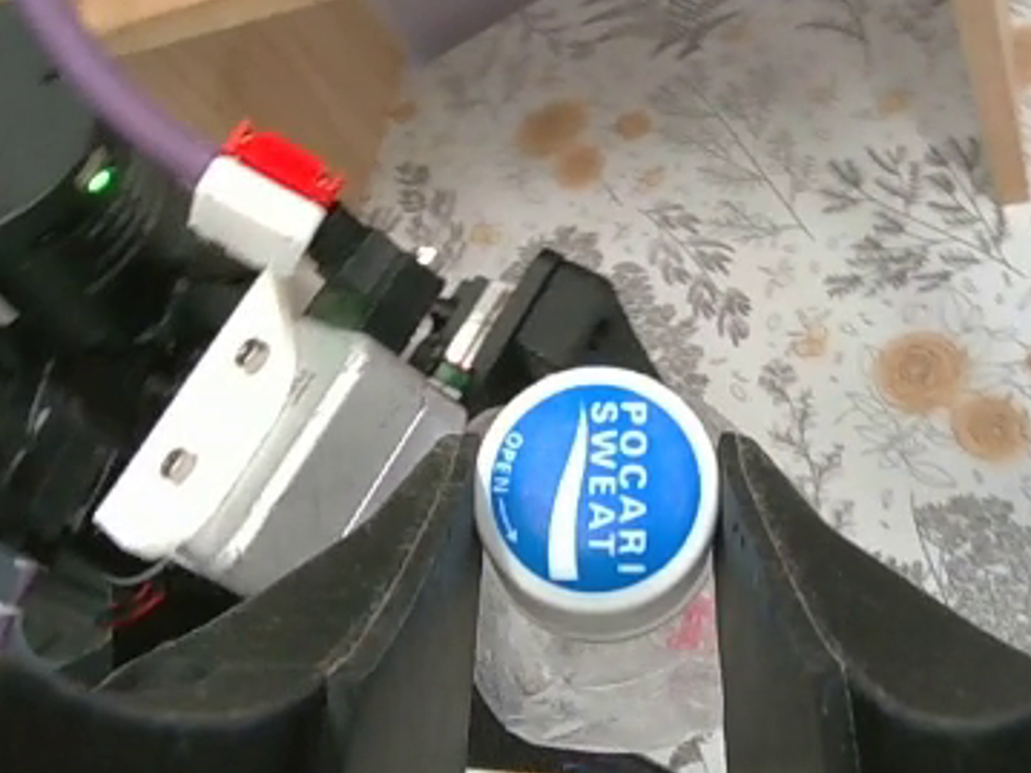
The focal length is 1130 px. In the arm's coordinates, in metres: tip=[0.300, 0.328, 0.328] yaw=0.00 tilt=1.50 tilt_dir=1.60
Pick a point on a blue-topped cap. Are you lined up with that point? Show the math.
Blue-topped cap: at (595, 464)
Where the gripper would land if lowered vertically: (602, 462)
Error right in the picture ≈ 0.006 m
Error up in the picture ≈ -0.010 m
Picture right, in the arm's axes = (cos(yaw), sin(yaw)) = (cos(0.00), sin(0.00)) = (1.000, 0.000)
Picture up, in the arm's axes = (-sin(yaw), cos(yaw)) = (0.000, 1.000)
Move = error right * picture right + error up * picture up = 0.006 * (1.000, 0.000) + (-0.010) * (0.000, 1.000) = (0.006, -0.010) m
Goal = tip + move = (0.300, 0.328) + (0.006, -0.010) = (0.306, 0.318) m
Distance to move = sqrt(0.006^2 + (-0.010)^2) = 0.012 m
Lined up (within 0.02 m)? 0.012 < 0.02, so yes
